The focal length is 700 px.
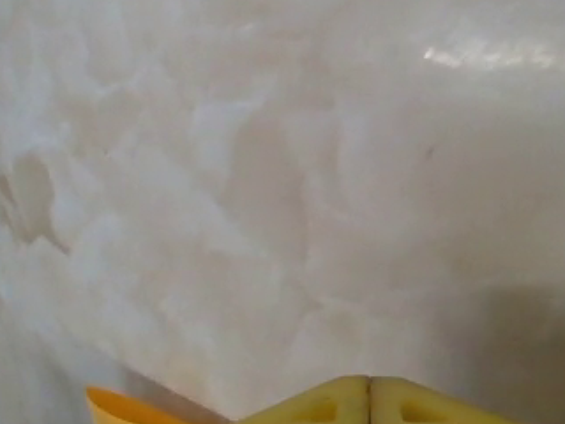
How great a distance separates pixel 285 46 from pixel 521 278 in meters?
0.05

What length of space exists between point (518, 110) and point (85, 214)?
12.3 centimetres

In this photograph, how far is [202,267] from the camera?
143 mm

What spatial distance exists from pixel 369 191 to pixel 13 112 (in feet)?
0.42

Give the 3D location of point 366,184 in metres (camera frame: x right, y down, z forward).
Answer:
(0.013, -0.004, 0.103)

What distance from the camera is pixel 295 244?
0.390 ft

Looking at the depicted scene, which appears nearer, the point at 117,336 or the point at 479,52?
the point at 479,52

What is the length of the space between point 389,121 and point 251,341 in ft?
0.19

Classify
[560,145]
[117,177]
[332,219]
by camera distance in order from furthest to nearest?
[117,177] > [332,219] > [560,145]

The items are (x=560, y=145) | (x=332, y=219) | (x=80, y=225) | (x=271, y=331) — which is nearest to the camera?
(x=560, y=145)

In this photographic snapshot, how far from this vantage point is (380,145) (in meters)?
0.10

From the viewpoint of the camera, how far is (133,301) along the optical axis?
0.17 m

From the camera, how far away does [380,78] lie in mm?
95

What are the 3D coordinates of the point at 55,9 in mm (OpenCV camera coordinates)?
(-52, -47, 163)

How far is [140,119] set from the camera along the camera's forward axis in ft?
0.48

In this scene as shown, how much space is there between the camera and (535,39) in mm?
76

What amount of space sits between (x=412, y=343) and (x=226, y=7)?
0.06 metres

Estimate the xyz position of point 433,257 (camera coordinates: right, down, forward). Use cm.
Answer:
(2.1, 0.6, 9.6)

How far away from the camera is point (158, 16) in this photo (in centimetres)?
13.3

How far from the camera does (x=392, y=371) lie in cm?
10.9

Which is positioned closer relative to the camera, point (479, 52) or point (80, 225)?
point (479, 52)

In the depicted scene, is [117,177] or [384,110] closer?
[384,110]
